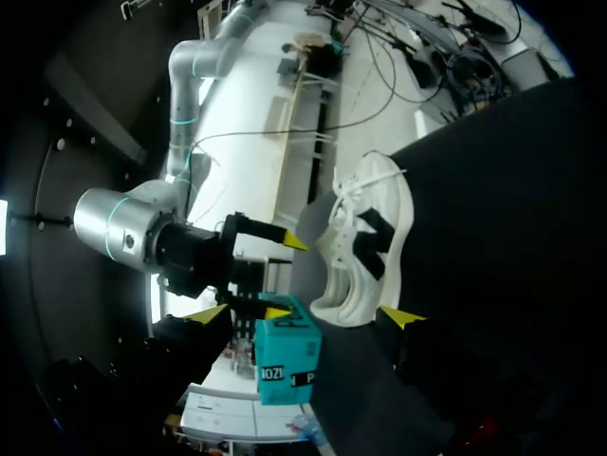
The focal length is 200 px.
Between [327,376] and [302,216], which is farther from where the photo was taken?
[302,216]

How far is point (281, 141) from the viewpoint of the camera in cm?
332.2

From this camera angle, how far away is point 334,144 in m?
2.887

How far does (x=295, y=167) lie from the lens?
3.351m

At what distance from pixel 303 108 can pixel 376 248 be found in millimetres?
3885

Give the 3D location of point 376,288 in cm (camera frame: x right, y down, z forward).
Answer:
(10.4, 8.0, 27.0)

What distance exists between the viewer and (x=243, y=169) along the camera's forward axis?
314.4cm

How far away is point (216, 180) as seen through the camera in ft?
9.935

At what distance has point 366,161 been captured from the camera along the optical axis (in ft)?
0.996

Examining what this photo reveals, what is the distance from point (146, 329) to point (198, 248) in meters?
3.624

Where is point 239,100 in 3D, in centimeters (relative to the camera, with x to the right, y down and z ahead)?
(-125.5, -257.0, 312.1)

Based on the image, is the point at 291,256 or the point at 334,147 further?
the point at 291,256

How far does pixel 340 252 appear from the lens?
0.268 metres

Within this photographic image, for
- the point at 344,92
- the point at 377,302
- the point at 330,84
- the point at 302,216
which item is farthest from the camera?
the point at 330,84

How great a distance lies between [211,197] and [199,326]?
10.904ft

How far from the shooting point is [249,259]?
2789 mm

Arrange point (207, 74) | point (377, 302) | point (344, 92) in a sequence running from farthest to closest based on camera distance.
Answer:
point (344, 92) > point (207, 74) > point (377, 302)

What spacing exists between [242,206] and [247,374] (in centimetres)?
300.0

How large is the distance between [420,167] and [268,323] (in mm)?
534

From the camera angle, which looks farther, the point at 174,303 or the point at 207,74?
the point at 174,303

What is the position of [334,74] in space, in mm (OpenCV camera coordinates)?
(616, -3244, 3136)

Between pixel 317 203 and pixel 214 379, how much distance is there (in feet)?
11.971

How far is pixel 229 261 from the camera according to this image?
23.6 cm
